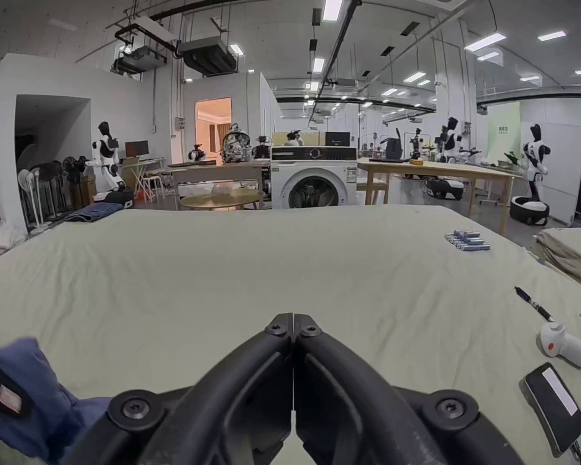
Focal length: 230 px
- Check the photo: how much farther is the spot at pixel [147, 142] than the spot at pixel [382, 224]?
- 408.3 centimeters.
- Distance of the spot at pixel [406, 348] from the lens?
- 29.2 centimeters.
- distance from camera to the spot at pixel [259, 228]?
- 80.0 centimeters.
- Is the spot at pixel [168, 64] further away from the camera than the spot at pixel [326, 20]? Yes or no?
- Yes.
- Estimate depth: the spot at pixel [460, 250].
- 56.7 centimeters.
